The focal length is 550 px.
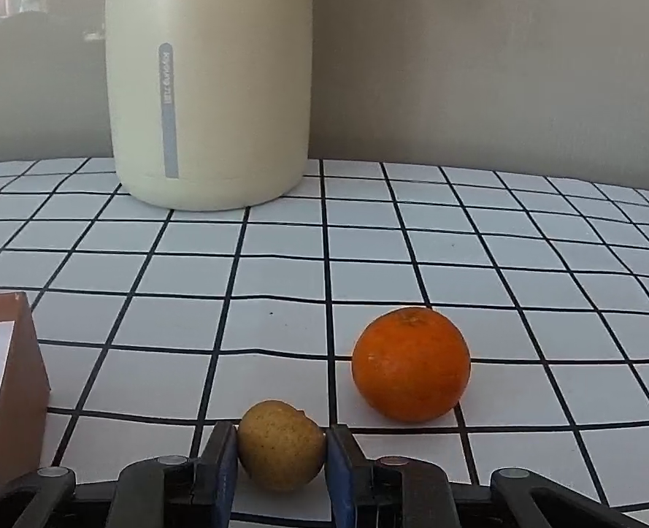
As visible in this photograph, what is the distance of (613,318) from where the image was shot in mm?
257

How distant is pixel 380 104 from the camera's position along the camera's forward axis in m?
0.43

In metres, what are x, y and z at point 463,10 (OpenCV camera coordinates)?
(0.113, -0.203, 0.395)

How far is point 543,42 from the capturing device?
0.40 m

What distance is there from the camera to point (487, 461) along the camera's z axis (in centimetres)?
17.5

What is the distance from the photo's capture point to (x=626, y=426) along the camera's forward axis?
0.622 ft

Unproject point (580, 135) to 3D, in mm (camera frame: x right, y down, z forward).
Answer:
(229, -117, 441)

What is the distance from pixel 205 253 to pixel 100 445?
0.14m

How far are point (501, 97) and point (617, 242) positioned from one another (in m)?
0.16

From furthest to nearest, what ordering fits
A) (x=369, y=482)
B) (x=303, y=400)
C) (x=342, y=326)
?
(x=342, y=326) → (x=303, y=400) → (x=369, y=482)

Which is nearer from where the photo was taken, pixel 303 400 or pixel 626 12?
pixel 303 400

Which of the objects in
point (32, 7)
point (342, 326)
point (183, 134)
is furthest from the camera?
point (32, 7)

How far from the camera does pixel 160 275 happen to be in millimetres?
266

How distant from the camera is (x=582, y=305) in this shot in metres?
0.27

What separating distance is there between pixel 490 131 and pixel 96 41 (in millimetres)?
337

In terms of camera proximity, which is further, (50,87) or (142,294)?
(50,87)

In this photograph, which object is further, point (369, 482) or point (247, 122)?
point (247, 122)

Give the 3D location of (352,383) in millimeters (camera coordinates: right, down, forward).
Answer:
(11, 46, 207)

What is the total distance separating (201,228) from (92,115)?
0.672ft

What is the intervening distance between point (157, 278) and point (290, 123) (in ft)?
0.44

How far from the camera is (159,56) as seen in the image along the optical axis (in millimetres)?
278

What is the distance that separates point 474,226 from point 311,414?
0.19 meters

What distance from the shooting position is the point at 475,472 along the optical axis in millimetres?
170
